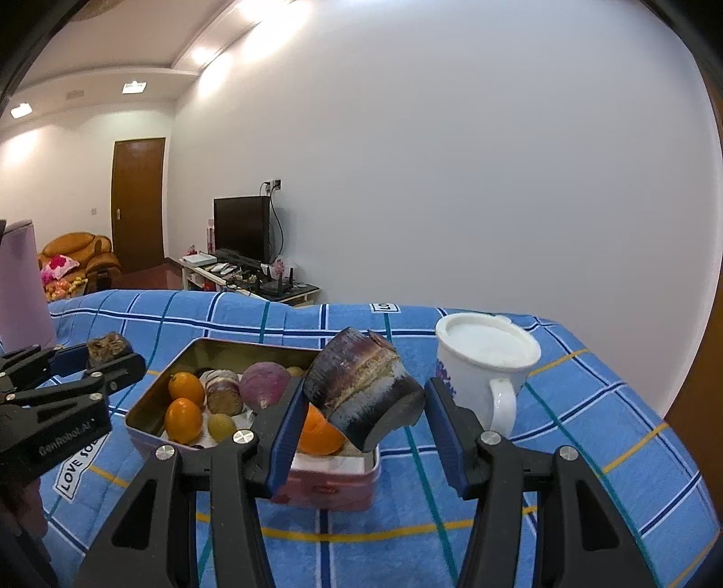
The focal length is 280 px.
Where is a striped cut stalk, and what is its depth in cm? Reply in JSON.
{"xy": [363, 392], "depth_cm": 9.8}
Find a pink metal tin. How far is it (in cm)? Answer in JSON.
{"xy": [344, 487], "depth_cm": 14.4}
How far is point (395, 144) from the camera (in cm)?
113.5
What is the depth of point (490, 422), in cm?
19.8
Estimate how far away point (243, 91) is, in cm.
166.3
